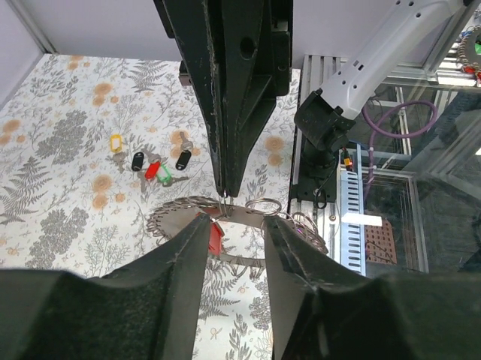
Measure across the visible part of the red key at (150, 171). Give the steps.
Physical span ≈ 4.0 cm
Edges: (147, 179), (156, 162)
Span in the image = sqrt((156 - 147)^2 + (179 - 162)^2) = 19 px
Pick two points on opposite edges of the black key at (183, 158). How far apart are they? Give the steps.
Physical span ≈ 4.5 cm
Edges: (178, 169), (188, 150)
Span in the image = sqrt((188 - 178)^2 + (169 - 150)^2) = 21 px
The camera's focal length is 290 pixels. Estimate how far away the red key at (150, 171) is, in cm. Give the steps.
Distance = focal length * physical span / span in the image = 290 * 4.0 / 19 = 61.1 cm
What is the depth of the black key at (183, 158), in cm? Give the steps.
Distance = focal length * physical span / span in the image = 290 * 4.5 / 21 = 62.1 cm
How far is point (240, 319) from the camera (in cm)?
44.3
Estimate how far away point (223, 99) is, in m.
0.154
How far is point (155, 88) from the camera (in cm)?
70.9
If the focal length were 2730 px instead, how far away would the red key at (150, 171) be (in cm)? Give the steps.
Distance = focal length * physical span / span in the image = 2730 * 4.0 / 19 = 574.7 cm
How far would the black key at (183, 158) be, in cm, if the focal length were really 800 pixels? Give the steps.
Distance = focal length * physical span / span in the image = 800 * 4.5 / 21 = 171.4 cm
